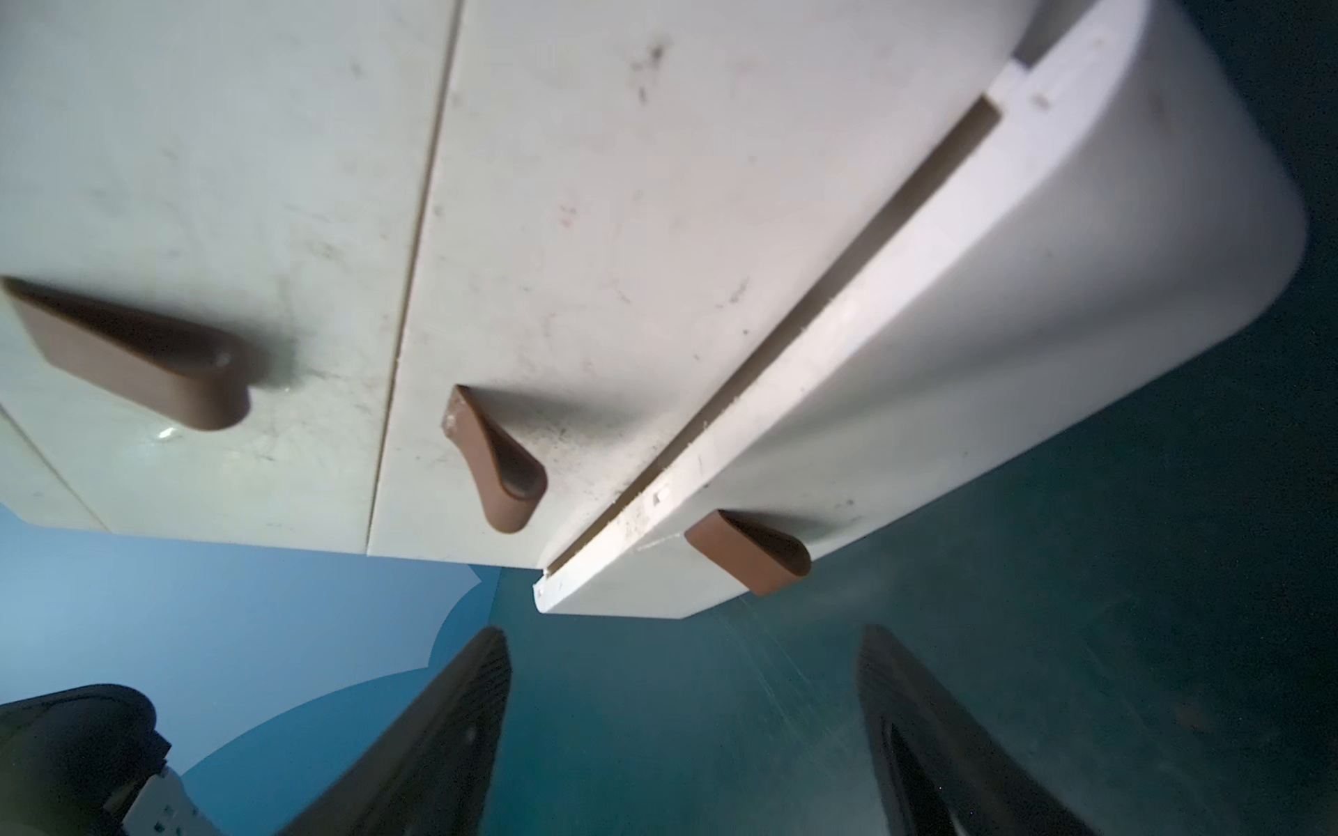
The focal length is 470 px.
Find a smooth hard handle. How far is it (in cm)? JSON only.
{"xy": [509, 474], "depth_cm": 11.0}
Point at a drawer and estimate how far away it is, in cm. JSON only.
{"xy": [671, 149], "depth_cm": 7.1}
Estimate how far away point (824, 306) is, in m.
0.094
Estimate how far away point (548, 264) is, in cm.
8.5
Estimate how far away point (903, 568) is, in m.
0.147
